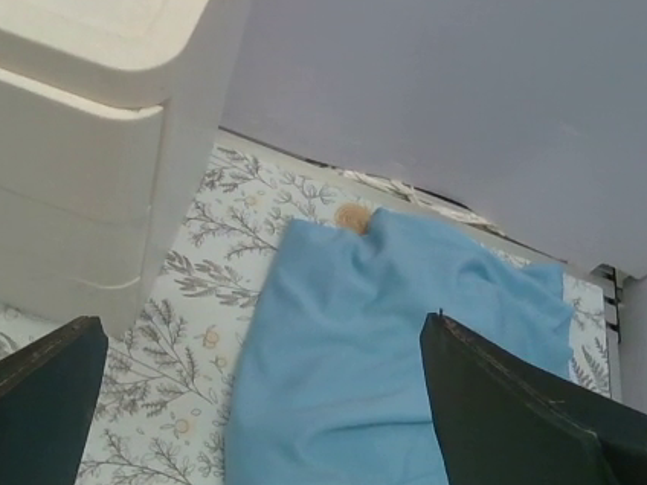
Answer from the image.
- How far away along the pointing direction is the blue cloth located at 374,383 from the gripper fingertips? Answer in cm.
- About 12.0 cm
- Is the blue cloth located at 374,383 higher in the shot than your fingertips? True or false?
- False
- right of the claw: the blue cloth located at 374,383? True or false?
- True
